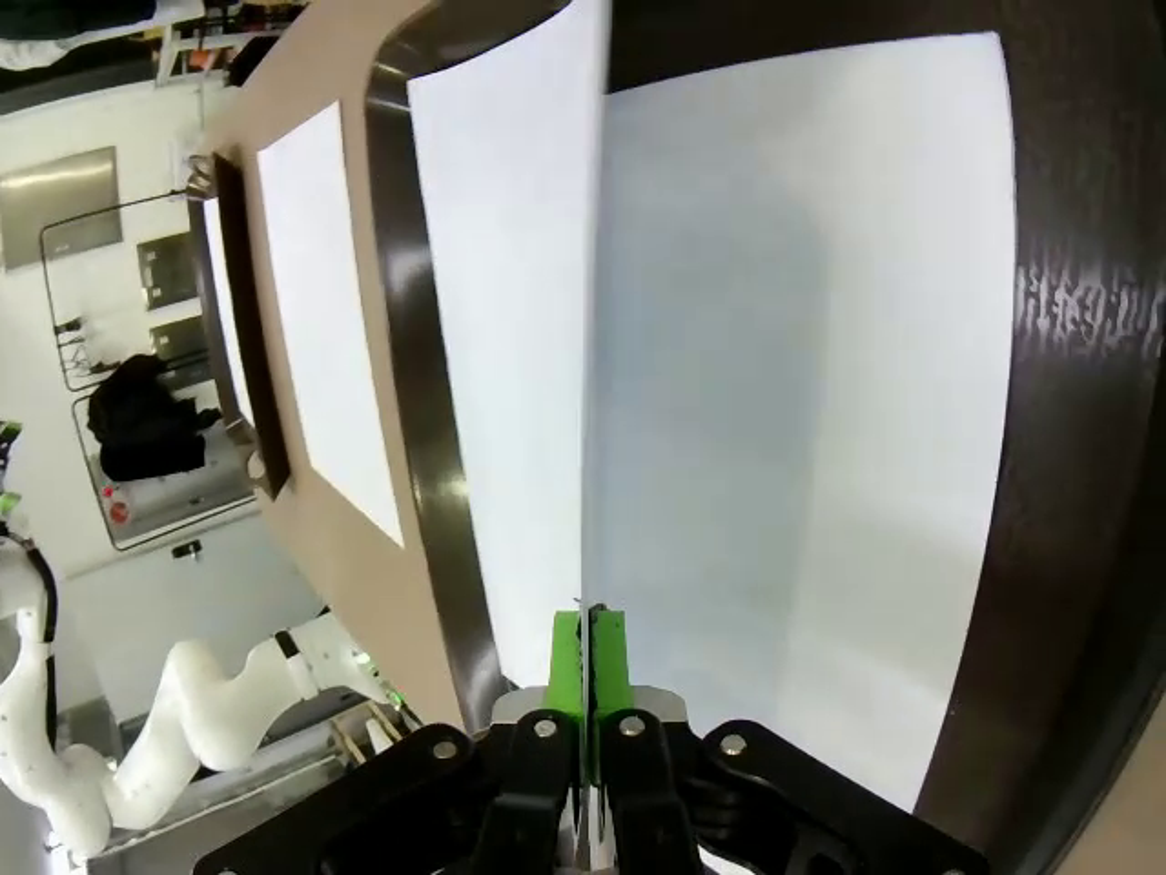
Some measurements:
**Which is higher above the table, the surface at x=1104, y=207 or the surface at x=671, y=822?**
the surface at x=671, y=822

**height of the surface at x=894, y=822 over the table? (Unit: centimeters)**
approx. 6.8 cm

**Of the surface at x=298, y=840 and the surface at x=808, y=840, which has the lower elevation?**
the surface at x=808, y=840

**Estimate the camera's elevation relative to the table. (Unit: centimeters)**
approx. 12.9 cm

